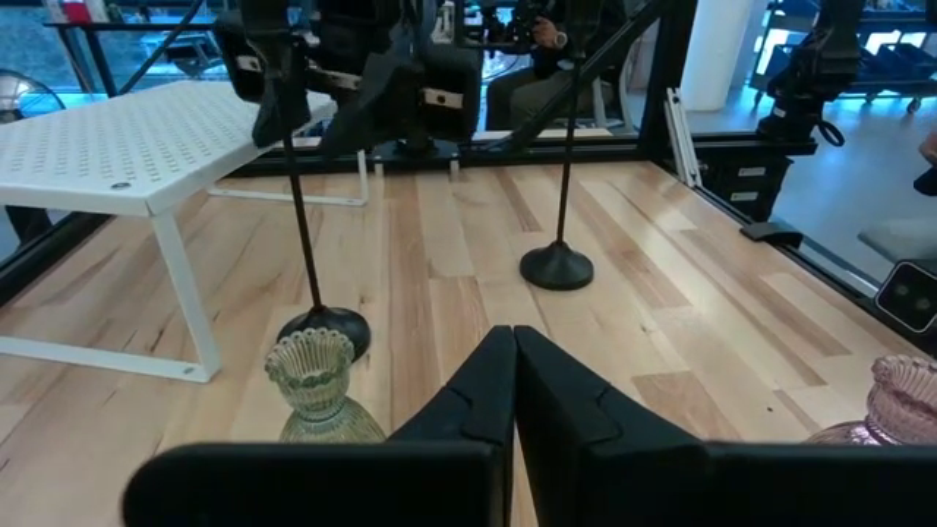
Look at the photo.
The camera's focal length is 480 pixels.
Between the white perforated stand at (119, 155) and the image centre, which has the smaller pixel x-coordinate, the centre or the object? the object
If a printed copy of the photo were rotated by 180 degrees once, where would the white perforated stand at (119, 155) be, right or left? right
